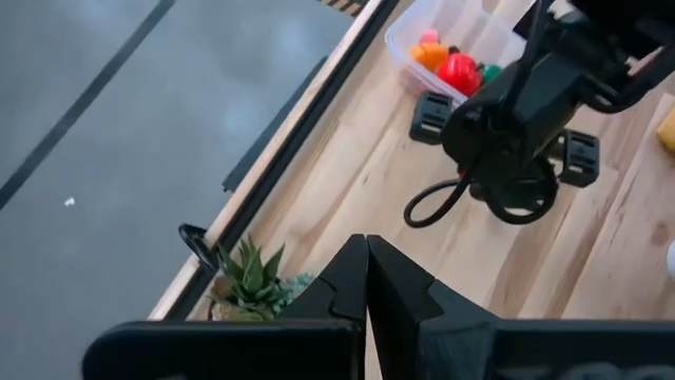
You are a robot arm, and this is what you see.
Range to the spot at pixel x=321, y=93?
Approximately 51.2cm.

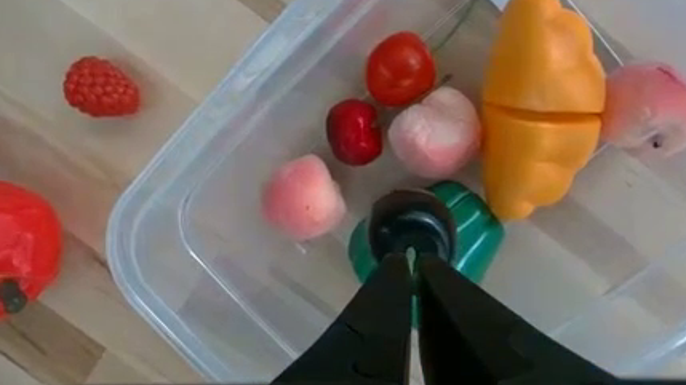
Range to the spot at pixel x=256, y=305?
Approximately 24.2cm.

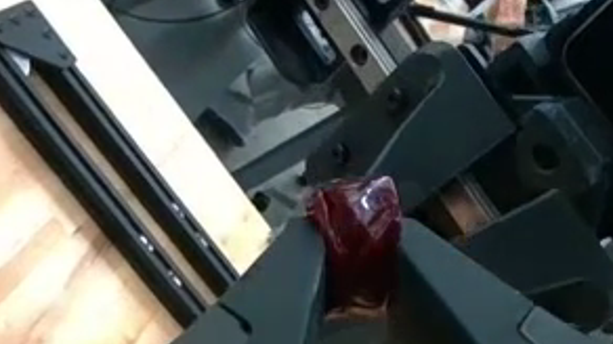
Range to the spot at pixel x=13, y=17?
Approximately 51.9cm.

